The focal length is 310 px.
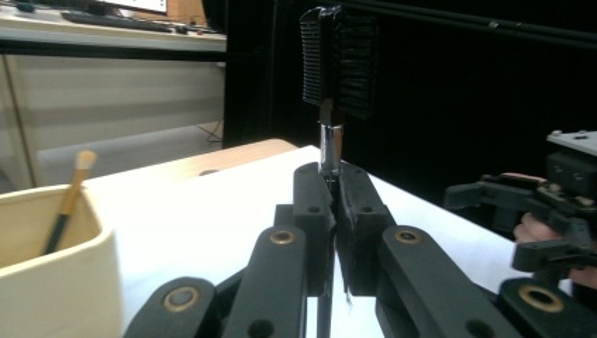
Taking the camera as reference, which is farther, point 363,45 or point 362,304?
point 362,304

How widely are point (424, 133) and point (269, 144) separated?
71.8cm

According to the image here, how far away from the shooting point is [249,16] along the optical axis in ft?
4.286

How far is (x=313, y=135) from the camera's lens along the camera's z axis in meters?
1.485

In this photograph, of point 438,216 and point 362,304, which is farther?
point 438,216

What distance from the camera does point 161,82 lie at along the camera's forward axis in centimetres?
154.2

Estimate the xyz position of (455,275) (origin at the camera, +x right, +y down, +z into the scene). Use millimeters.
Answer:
(30, 21, 59)

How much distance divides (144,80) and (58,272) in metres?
1.516

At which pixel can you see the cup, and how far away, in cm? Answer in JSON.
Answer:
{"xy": [48, 259], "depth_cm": 16.9}

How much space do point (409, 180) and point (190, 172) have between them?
3.202ft

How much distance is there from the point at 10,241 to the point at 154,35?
139.6cm

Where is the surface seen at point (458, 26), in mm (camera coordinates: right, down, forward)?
(527, -474, 1004)

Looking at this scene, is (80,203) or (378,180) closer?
(80,203)

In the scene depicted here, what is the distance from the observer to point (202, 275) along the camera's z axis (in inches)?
12.47

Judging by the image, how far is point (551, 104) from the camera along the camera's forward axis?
2.969ft

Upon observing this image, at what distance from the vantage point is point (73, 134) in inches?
52.43

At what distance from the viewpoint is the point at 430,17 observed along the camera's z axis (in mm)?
1049

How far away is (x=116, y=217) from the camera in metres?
0.369
